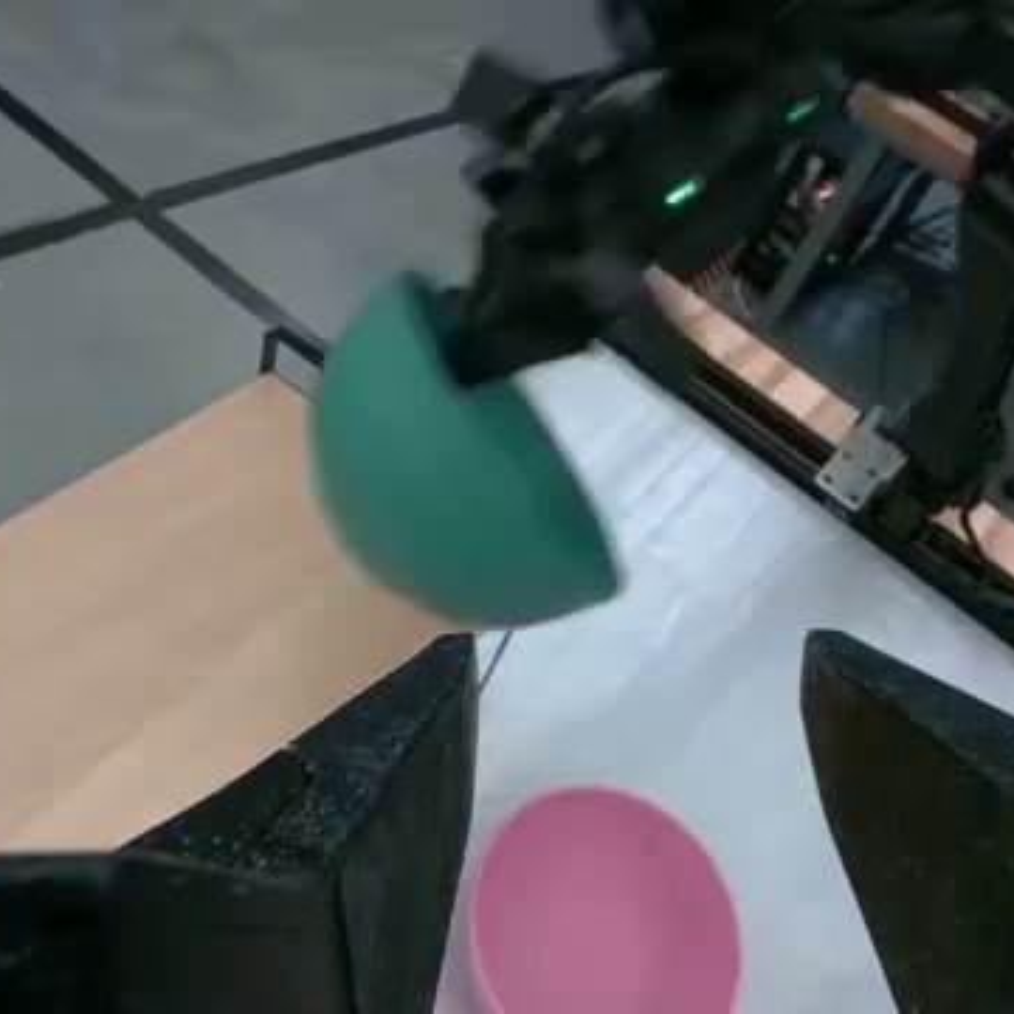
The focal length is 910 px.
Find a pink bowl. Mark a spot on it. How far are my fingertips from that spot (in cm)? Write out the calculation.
Where the fingertips would meet: at (641, 674), depth ~ 11.0 cm
Pink bowl: at (601, 930), depth ~ 51.9 cm
Ahead = object depth - fingertip depth = 51.9 - 11.0 = 40.9 cm
Right of the fingertips ~ 1.5 cm
Down from the fingertips ~ 21.9 cm
Distance = sqrt(ahead**2 + right**2 + down**2) = sqrt(40.9**2 + 1.5**2 + 21.9**2) = 46.4 cm
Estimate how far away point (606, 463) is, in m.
0.83
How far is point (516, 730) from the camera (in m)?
0.62
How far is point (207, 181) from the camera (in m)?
2.37
